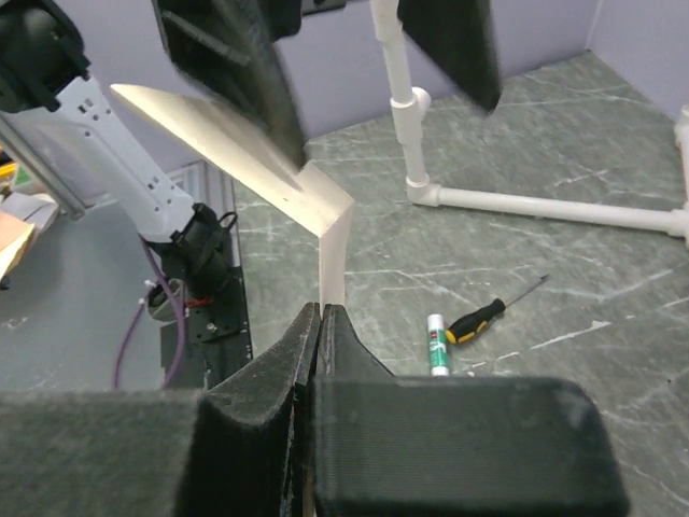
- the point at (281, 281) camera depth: 26.9 inches
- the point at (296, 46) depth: 29.6 inches
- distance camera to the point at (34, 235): 31.6 inches
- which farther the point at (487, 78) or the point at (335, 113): The point at (335, 113)
